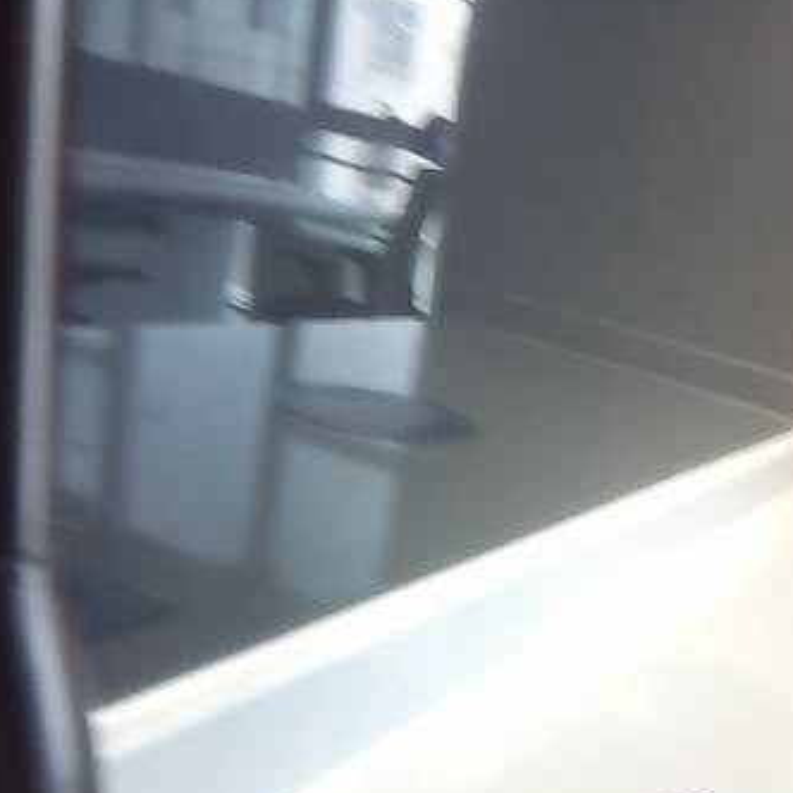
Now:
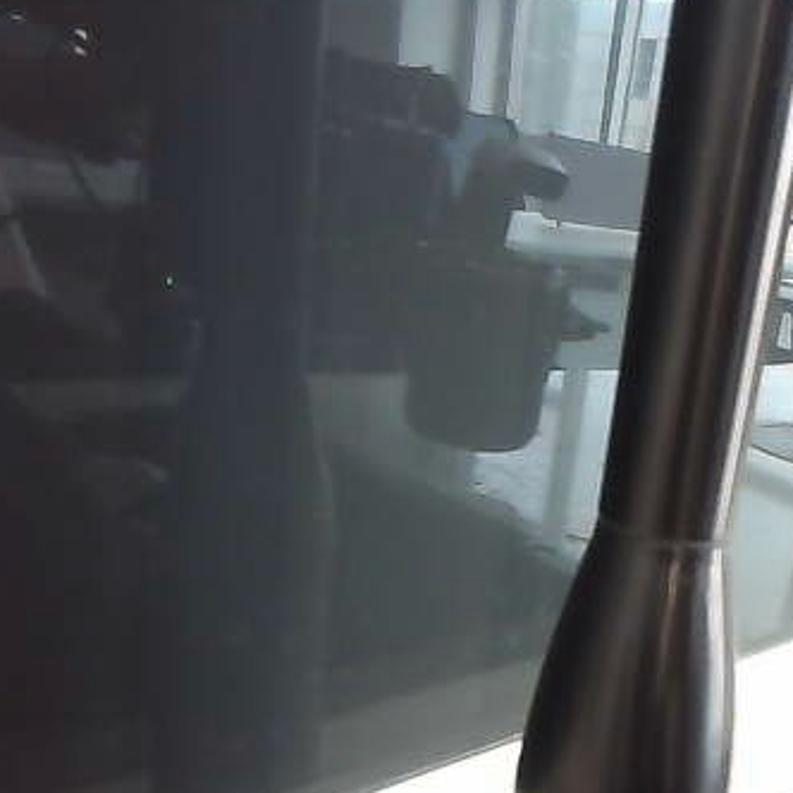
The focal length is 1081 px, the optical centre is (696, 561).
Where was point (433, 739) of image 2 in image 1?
out of view
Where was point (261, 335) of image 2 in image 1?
out of view
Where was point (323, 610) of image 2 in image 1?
out of view
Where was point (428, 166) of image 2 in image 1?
out of view
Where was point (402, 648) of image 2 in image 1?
out of view
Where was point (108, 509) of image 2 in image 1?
out of view
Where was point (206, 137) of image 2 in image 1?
out of view
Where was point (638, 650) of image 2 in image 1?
out of view
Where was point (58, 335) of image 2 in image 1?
out of view
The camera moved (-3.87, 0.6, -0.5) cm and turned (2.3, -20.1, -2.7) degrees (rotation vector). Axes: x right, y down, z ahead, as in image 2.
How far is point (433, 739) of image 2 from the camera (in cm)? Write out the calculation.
In image 1: out of view, so can't triangulate
Depth by eye: about 27.0 cm
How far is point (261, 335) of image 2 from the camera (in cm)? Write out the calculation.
In image 1: out of view, so can't triangulate
Depth by eye: about 20.6 cm
